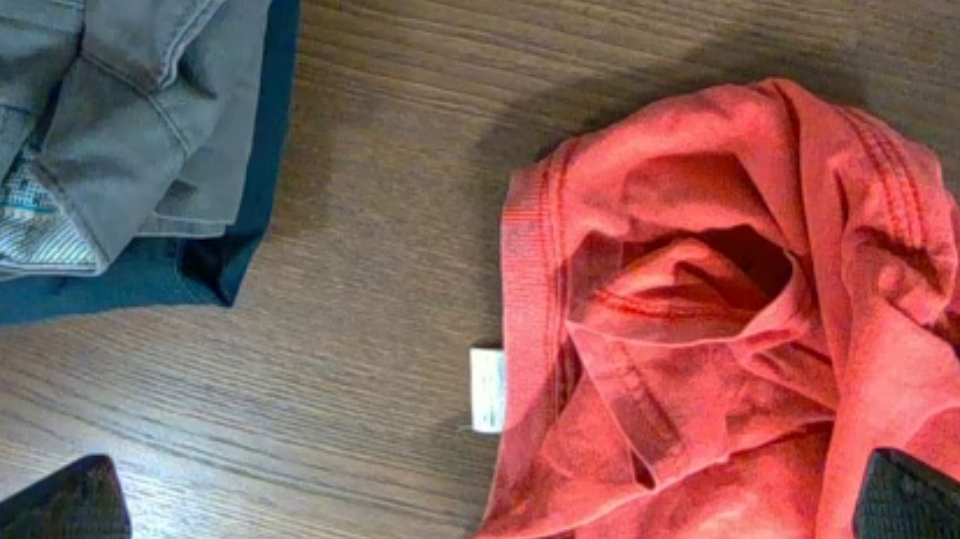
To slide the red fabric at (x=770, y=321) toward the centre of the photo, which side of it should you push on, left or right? right
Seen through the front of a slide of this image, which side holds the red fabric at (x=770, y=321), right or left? right
